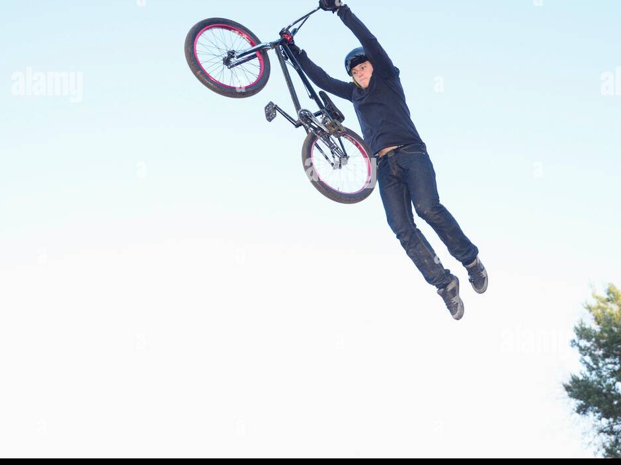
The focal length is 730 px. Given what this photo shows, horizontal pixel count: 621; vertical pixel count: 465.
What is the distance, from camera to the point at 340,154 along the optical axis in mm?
7213

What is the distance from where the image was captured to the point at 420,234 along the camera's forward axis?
6417 millimetres

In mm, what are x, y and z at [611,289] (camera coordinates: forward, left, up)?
(24397, -10133, -1922)

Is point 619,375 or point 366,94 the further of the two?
point 619,375

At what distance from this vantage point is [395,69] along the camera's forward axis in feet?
21.3

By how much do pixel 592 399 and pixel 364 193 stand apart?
16330 mm

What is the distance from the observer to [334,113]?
7.19 metres

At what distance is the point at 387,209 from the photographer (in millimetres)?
6443

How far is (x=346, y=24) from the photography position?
5921mm

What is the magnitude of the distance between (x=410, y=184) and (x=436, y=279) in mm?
868

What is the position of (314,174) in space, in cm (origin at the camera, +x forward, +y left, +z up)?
(705, -4, 57)

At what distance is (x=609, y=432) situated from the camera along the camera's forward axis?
2071 cm

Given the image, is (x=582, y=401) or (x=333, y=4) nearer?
(x=333, y=4)

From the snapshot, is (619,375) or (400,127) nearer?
(400,127)

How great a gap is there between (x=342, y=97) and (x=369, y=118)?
0.65 m

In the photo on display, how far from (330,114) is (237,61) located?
1039mm

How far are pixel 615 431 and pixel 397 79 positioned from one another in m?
17.6

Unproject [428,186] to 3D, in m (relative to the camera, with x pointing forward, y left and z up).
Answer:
(6.10, -0.99, 0.39)

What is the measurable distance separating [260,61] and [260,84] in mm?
268

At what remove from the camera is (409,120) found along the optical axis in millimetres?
6448

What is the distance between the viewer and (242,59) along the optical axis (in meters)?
7.06
